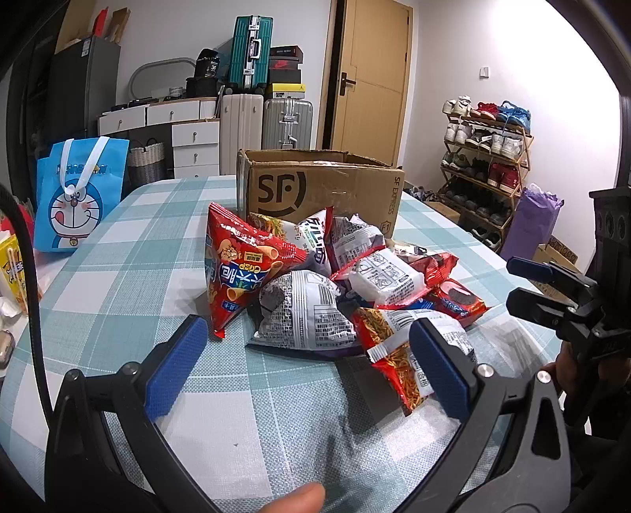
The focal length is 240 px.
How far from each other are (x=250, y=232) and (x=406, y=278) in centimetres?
15.1

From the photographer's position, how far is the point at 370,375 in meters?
0.19

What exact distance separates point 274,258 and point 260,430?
14.8 centimetres

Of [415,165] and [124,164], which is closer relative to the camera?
[124,164]

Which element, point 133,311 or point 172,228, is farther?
point 172,228

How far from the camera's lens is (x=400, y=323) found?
170 mm

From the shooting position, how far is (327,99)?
242.8cm

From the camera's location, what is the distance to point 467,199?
169.3 centimetres

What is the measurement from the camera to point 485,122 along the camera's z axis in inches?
53.18

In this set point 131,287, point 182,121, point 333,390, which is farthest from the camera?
point 182,121

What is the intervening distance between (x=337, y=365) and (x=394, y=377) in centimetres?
6.8

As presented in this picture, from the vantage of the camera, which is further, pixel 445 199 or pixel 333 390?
pixel 445 199

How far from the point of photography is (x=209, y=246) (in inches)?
8.37

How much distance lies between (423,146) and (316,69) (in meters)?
1.53

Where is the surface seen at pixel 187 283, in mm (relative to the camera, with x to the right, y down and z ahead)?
(-147, 43, 268)

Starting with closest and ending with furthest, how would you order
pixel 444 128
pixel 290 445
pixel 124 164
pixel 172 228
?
pixel 290 445 → pixel 172 228 → pixel 124 164 → pixel 444 128

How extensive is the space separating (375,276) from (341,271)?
0.128 feet

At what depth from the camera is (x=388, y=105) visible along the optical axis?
8.170 ft

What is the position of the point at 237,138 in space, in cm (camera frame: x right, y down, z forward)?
(-59.4, -90.9, 183.0)

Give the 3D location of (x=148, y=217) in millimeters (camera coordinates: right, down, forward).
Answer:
(-320, -61, 411)

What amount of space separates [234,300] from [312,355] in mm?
86

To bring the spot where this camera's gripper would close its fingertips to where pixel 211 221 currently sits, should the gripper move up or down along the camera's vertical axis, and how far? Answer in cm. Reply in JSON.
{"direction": "up", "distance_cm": 5.8}

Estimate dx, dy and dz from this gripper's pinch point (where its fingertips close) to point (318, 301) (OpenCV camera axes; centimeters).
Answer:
(0.9, 0.9, 6.5)

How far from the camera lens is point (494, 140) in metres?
1.26

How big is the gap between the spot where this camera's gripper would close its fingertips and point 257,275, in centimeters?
9.3

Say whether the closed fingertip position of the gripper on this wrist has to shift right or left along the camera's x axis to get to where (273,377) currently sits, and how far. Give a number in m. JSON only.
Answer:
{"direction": "left", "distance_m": 0.029}

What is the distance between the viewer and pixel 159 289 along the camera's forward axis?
0.826ft
